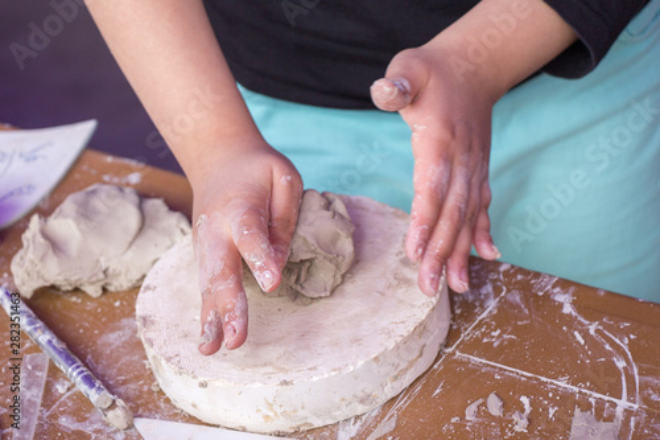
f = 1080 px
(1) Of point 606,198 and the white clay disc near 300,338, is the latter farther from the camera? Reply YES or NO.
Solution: NO
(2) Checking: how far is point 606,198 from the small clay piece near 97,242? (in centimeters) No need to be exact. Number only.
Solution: 41
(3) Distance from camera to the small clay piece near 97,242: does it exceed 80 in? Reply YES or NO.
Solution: NO
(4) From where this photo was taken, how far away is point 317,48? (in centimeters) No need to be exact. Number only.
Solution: 86
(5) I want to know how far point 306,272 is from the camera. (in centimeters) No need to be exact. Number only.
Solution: 73
